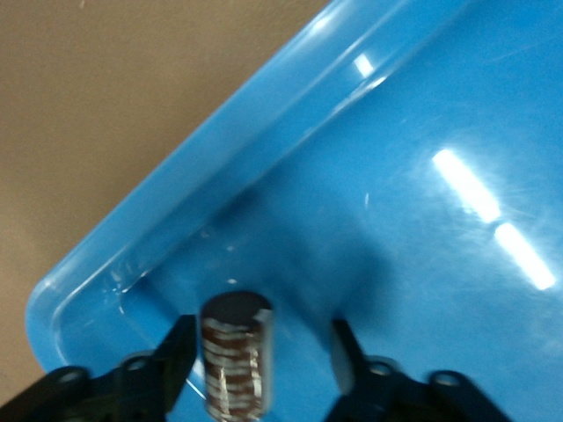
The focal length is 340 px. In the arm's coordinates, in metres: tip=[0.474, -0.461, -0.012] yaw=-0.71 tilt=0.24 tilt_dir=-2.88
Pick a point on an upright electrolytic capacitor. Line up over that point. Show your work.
Upright electrolytic capacitor: pixel (237, 366)
Where the gripper would land: (262, 343)
Error right in the image ≈ -0.002 m
Error up in the image ≈ 0.015 m (measured in the arm's xy plane; from this camera angle, the point appears below the landing spot)
Image right, in the arm's axes = (cos(yaw), sin(yaw)) = (cos(-0.71), sin(-0.71)) = (0.758, -0.652)
Image up, in the arm's axes = (-sin(yaw), cos(yaw)) = (0.652, 0.758)
Move = error right · image right + error up · image up = -0.002 · (0.758, -0.652) + 0.015 · (0.652, 0.758) = (0.008, 0.013) m
New position = tip + move = (0.474, -0.461) + (0.008, 0.013) = (0.482, -0.448) m
Distance to move = √(0.008² + 0.013²) = 0.015 m
Lined up before moving (within 0.02 m)? 0.015 < 0.02, so yes
